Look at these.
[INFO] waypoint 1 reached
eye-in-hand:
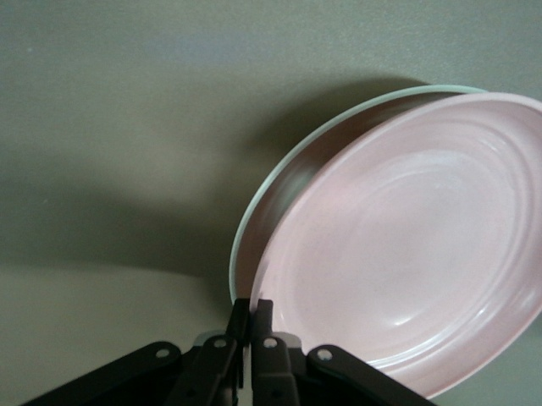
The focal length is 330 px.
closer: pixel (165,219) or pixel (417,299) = Pixel (165,219).
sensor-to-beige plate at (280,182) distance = 0.172 meters.
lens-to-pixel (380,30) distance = 0.150 meters.
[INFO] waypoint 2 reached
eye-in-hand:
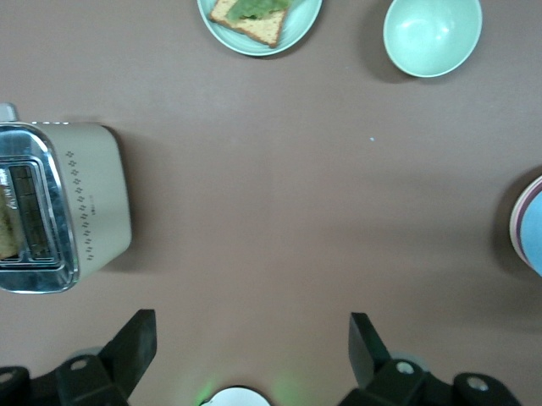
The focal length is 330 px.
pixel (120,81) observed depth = 0.576 meters.
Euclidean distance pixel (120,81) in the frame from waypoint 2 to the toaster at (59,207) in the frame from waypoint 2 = 0.254 meters.
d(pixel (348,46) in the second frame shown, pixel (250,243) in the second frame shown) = 0.381 meters.
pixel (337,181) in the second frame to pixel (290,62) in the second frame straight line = 0.218 meters.
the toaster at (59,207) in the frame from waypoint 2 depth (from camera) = 0.460 meters.
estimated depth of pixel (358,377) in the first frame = 0.100 meters.
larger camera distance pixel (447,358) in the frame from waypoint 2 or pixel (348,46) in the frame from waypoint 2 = Pixel (447,358) in the frame from waypoint 2.
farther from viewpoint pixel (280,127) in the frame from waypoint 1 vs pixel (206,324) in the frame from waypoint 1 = Pixel (206,324) in the frame from waypoint 1.
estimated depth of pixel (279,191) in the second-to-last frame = 0.174 meters.
